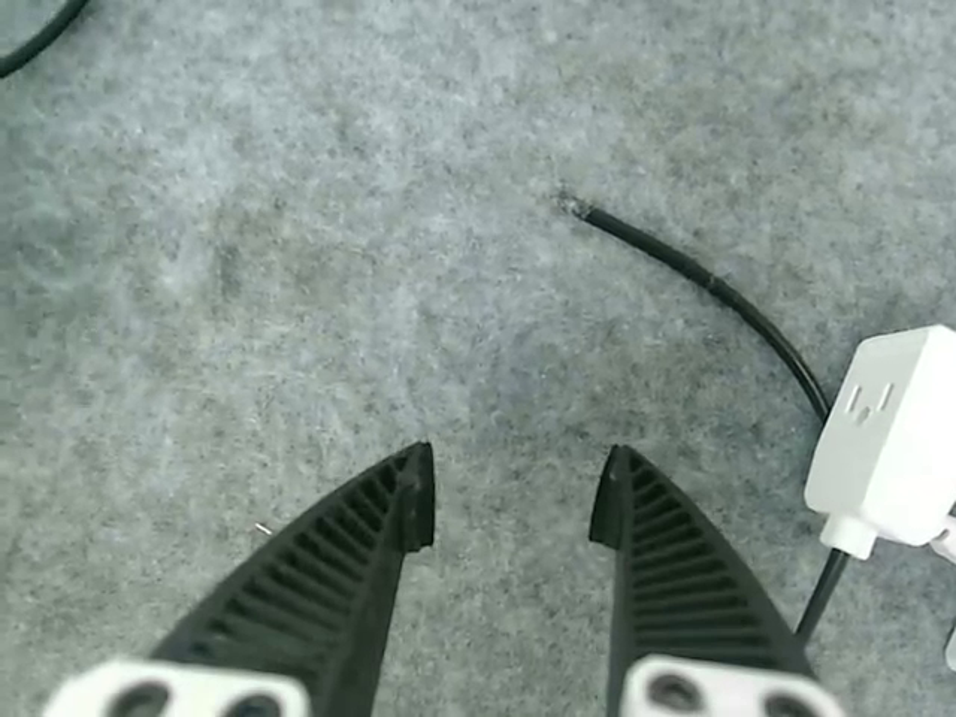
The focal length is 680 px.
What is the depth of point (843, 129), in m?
0.192
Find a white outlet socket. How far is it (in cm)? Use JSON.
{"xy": [889, 426], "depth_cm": 15.2}
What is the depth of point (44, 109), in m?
0.171
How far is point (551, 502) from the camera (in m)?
0.175
